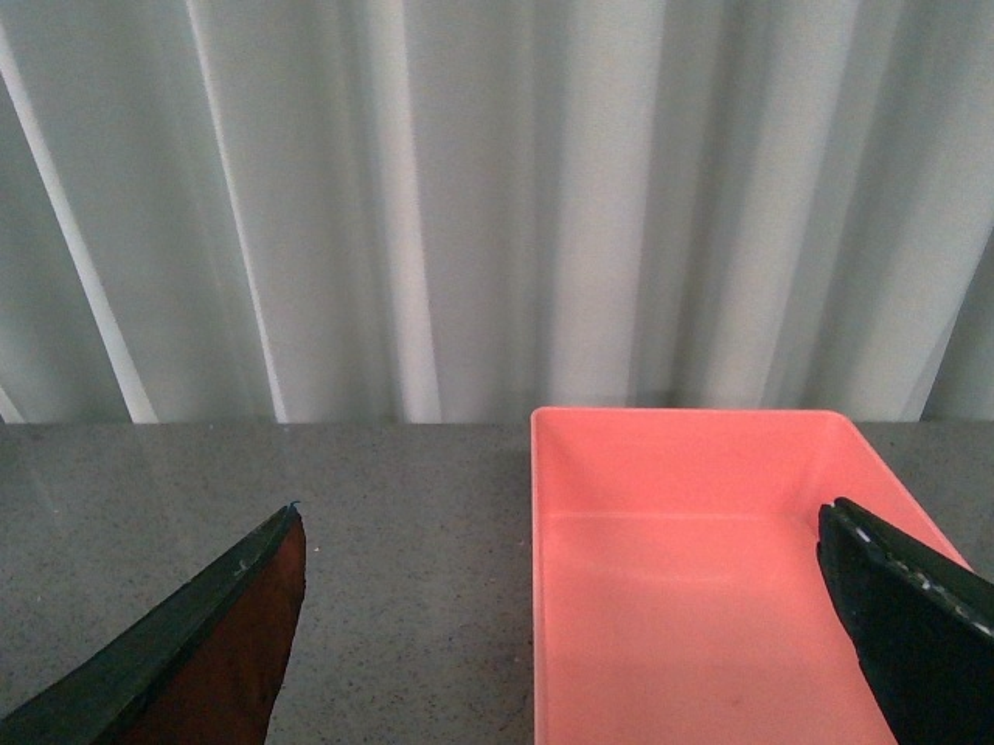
Question: which way to nudge the arm for the bin at (x=699, y=576), left or right
Answer: right

Question: What's the camera's distance to the bin at (x=699, y=576)? (in millimeters) Number only.
Answer: 474

Question: In the image seen by the wrist camera, must the arm shift upward or downward to aim at the bin at (x=699, y=576)?
Answer: down

